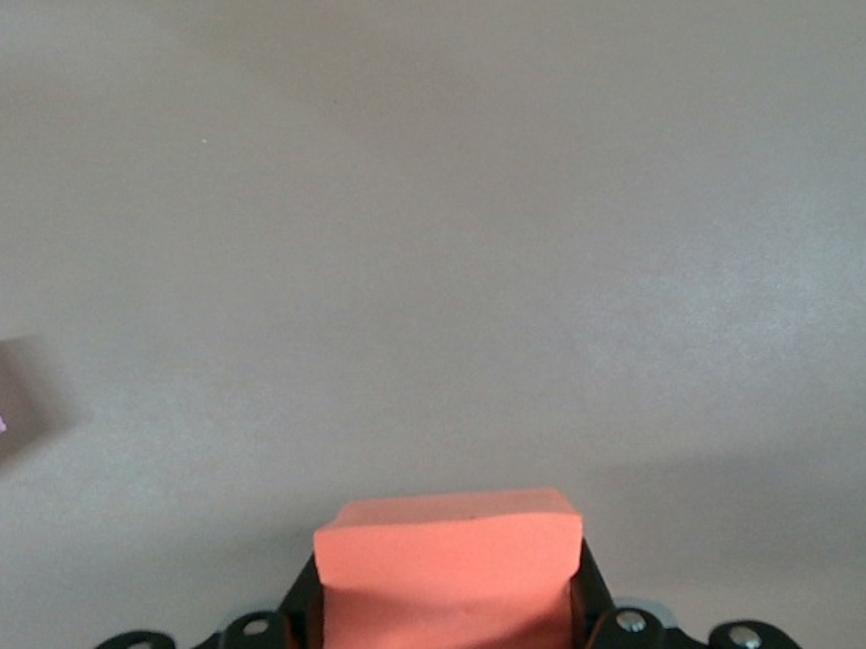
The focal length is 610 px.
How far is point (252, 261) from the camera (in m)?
0.351
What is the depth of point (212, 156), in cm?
36.1
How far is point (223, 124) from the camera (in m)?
0.364
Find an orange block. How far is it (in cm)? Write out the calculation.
Position in the image: (448, 615)
Edges: (326, 601), (568, 601)
Size in the image = 568 − 326 = 242 px
True size ≈ 5.3 cm
Depth = focal length × true size ÷ size in the image = 610 × 5.3 ÷ 242 = 13.4 cm
